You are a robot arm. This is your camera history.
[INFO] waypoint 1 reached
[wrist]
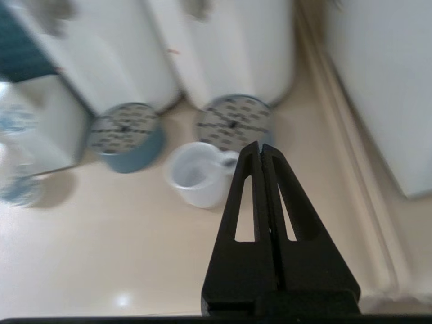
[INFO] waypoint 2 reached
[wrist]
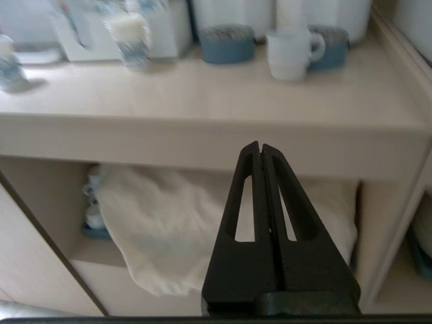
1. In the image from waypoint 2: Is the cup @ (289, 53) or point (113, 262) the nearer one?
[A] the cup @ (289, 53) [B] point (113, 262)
[A] the cup @ (289, 53)
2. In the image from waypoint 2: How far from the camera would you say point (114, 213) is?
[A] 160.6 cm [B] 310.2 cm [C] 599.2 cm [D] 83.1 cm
[D] 83.1 cm
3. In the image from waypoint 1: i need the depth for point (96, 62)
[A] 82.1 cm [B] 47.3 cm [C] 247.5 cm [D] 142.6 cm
[B] 47.3 cm
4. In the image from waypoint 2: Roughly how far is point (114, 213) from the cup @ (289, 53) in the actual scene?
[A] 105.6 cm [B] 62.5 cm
[B] 62.5 cm
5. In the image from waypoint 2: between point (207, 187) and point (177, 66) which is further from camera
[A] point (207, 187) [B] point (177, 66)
[A] point (207, 187)
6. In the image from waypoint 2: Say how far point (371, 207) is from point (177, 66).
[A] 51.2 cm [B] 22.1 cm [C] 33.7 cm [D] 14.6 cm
[A] 51.2 cm
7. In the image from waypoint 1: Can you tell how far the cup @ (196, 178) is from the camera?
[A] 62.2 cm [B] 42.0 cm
[B] 42.0 cm
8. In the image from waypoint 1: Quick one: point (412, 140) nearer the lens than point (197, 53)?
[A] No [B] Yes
[B] Yes
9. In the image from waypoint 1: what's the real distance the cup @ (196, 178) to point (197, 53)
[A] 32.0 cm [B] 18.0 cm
[B] 18.0 cm
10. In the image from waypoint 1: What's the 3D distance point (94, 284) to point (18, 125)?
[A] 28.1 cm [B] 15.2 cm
[A] 28.1 cm
